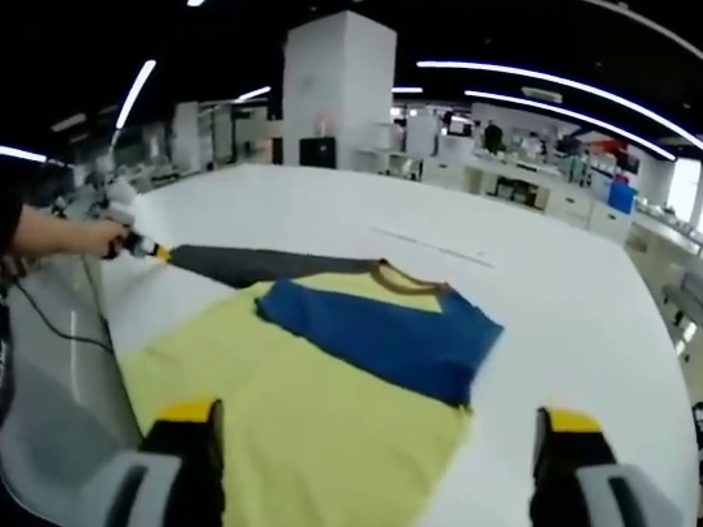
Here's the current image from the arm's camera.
**At what distance from the camera does point x=230, y=129 appear?
(A) 950.5 centimeters
(B) 507.1 centimeters**
(B)

**At what distance from the camera does point x=316, y=309 appear?
(A) 70.0 centimeters
(B) 136.0 centimeters
(C) 18.6 centimeters
(D) 36.0 centimeters**
(D)

**At what distance from the camera does point x=420, y=226 appear?
(A) 66.9 centimeters
(B) 120.1 centimeters**
(A)

**At what distance from the camera does point x=305, y=504 appear?
(A) 59.3 centimeters
(B) 14.6 centimeters
(C) 119.6 centimeters
(D) 29.4 centimeters**
(B)

